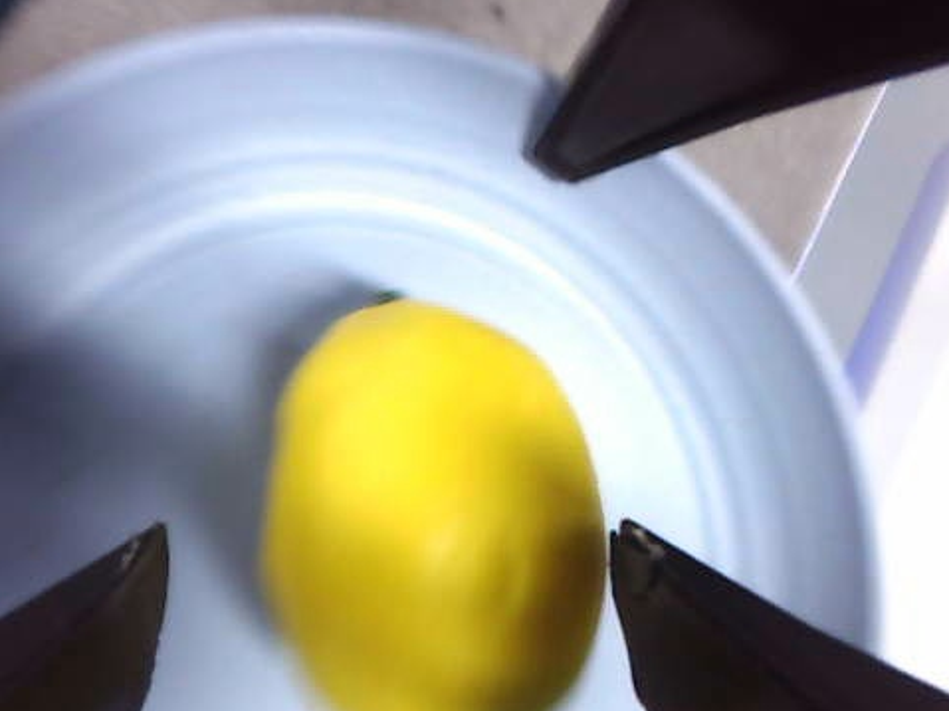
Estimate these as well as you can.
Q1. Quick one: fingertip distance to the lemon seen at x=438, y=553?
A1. About 0.007 m.

